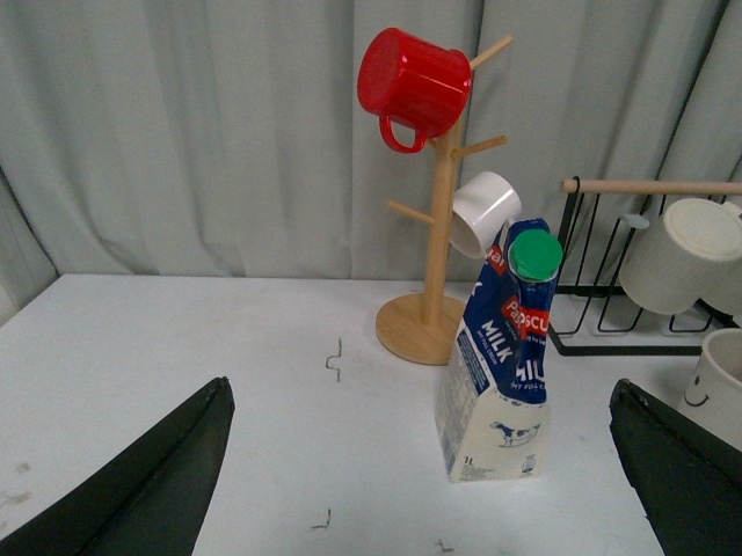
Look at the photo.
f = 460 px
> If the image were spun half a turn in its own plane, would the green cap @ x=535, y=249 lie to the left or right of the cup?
left
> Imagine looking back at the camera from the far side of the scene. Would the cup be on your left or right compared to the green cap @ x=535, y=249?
right
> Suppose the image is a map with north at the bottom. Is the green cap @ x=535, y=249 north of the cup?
yes
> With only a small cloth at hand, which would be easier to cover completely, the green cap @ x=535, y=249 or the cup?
the green cap
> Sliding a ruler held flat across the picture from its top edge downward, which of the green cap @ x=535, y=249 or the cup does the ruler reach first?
the cup
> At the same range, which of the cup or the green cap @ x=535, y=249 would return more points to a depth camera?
the cup
